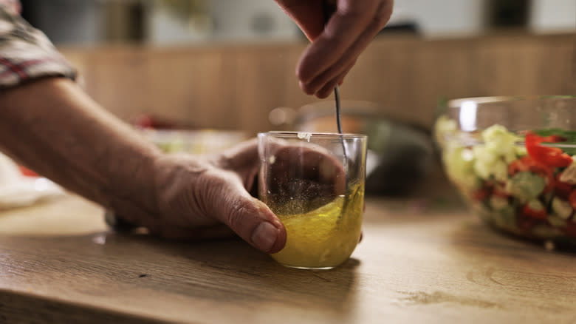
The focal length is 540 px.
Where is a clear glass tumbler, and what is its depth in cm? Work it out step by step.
Pixel: (314, 194)
Opposite edges: (305, 133), (326, 268)
Size in pixels = sqrt((326 - 305)^2 + (268 - 133)^2) = 137 px
Real size: about 9.3 cm
Depth = focal length * real size / size in pixels = 540 * 9.3 / 137 = 36.7 cm
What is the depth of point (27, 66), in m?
0.46
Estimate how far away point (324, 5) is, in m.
0.37
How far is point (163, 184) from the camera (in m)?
0.45
